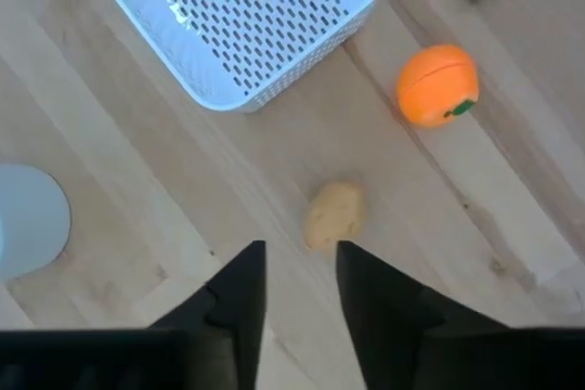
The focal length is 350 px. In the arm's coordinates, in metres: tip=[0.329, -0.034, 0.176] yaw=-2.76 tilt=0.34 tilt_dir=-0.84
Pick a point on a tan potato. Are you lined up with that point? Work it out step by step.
Tan potato: pixel (336, 218)
Going straight down, the gripper lands at: (312, 216)
Gap right in the picture ≈ 0.018 m
Gap up in the picture ≈ -0.001 m
Picture right, in the arm's axes = (cos(yaw), sin(yaw)) = (cos(-2.76), sin(-2.76)) = (-0.928, -0.372)
Picture up, in the arm's axes = (-sin(yaw), cos(yaw)) = (0.372, -0.928)
Move = gap right × picture right + gap up × picture up = 0.018 × (-0.928, -0.372) + (-0.001) × (0.372, -0.928) = (-0.017, -0.006) m
Target = tip + move = (0.329, -0.034) + (-0.017, -0.006) = (0.312, -0.040) m
Length of the move = √((-0.017)² + (-0.006)²) = 0.018 m
Lined up (within 0.02 m)? 0.018 < 0.02, so yes
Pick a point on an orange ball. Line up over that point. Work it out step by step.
Orange ball: pixel (437, 82)
Going straight down, the gripper lands at: (312, 216)
Gap right in the picture ≈ 0.083 m
Gap up in the picture ≈ 0.091 m
Picture right, in the arm's axes = (cos(yaw), sin(yaw)) = (cos(-2.76), sin(-2.76)) = (-0.928, -0.372)
Picture up, in the arm's axes = (-sin(yaw), cos(yaw)) = (0.372, -0.928)
Move = gap right × picture right + gap up × picture up = 0.083 × (-0.928, -0.372) + 0.091 × (0.372, -0.928) = (-0.043, -0.115) m
Target = tip + move = (0.329, -0.034) + (-0.043, -0.115) = (0.286, -0.149) m
Length of the move = √((-0.043)² + (-0.115)²) = 0.123 m
Lined up before moving (within 0.02 m)? 0.123 ≥ 0.02, so no
